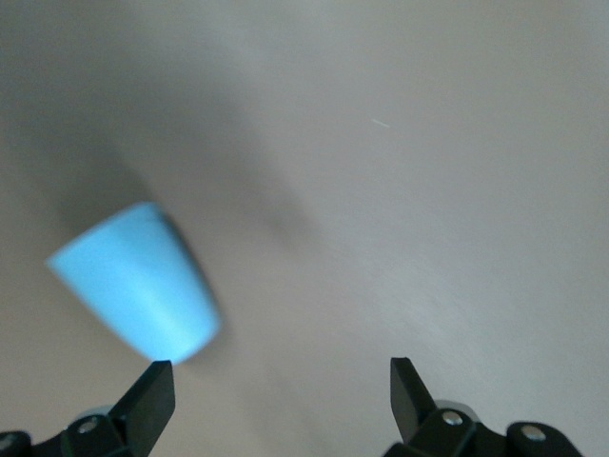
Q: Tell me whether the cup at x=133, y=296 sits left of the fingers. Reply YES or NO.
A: YES.
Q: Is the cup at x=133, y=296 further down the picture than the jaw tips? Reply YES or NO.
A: NO.
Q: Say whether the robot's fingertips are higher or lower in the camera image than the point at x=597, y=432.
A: In the camera image, the robot's fingertips appear higher than the point at x=597, y=432.
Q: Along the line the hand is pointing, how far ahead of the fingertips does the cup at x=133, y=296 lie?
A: 88 millimeters from the fingertips.
